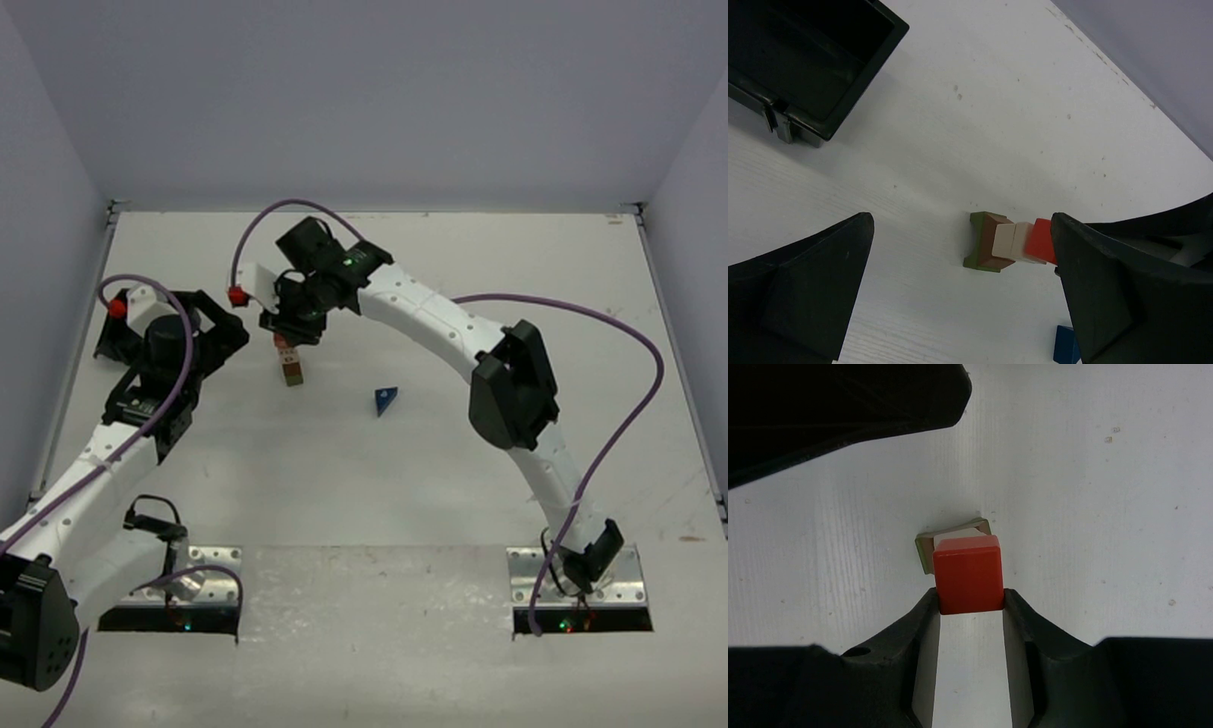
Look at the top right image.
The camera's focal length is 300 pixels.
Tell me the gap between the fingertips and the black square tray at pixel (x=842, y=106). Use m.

Around 0.130 metres, I'd say.

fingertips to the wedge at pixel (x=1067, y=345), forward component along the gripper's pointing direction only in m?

About 0.008 metres along the axis.

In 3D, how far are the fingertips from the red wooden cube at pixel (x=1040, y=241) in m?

Estimated at 0.094 metres.

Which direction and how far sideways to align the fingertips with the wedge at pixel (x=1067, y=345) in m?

About 0.118 metres right.

